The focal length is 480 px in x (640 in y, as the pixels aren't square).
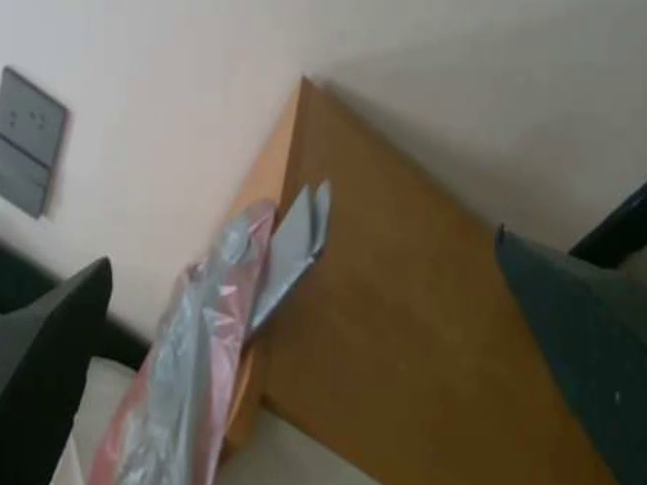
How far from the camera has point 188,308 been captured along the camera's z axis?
0.34 metres

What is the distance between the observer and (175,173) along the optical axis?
63.1 cm

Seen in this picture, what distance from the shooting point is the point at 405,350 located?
0.41 metres

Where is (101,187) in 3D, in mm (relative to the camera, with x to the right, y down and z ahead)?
(-321, -59, 654)

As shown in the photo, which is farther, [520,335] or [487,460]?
[520,335]

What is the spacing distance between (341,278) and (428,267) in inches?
5.23

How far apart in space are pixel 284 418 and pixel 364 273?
14.6cm

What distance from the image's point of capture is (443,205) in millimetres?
586

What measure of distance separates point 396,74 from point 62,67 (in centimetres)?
41.4

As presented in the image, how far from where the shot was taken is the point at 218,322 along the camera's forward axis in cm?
32.5

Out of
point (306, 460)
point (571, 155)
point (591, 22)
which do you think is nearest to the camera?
point (306, 460)

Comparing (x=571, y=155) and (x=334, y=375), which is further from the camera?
(x=571, y=155)

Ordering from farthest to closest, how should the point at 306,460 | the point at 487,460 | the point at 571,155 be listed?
the point at 571,155 > the point at 487,460 > the point at 306,460

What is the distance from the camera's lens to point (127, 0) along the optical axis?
51.6 centimetres

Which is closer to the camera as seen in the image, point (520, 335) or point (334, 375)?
point (334, 375)

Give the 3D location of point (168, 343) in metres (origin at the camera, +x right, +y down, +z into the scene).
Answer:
(-0.117, 0.057, 0.351)

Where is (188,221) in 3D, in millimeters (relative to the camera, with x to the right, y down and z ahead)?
(-194, -24, 670)

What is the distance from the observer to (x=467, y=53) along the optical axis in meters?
0.52

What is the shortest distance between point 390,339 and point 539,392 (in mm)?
203

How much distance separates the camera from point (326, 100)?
54.1 cm

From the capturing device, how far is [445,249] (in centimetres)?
53.8

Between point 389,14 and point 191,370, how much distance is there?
0.35 m

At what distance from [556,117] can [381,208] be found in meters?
0.22
